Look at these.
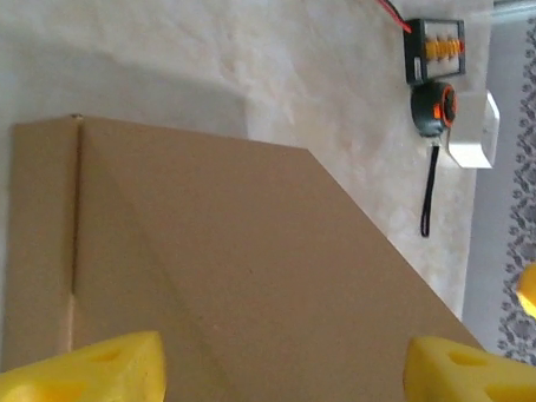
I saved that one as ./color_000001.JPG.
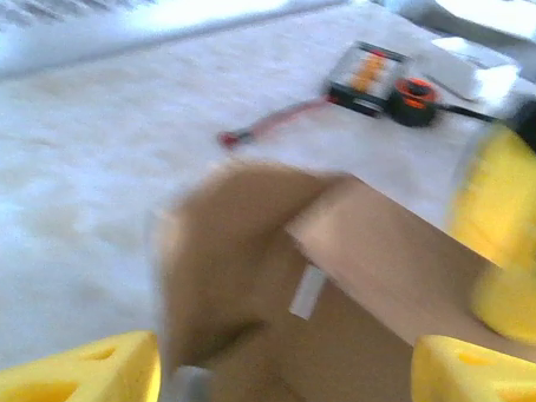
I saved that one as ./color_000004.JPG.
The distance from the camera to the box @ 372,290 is 16.0 cm.
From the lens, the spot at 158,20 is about 58.6 cm away.
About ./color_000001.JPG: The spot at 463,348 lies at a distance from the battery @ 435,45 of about 46.4 cm.
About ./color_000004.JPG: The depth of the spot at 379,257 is 16.9 cm.
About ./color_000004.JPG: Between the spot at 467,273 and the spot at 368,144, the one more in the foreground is the spot at 467,273.
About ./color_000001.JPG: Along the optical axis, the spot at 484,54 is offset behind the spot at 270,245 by 51.6 cm.
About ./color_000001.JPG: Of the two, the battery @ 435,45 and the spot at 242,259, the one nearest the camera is the spot at 242,259.
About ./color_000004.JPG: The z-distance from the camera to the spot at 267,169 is 18.7 cm.
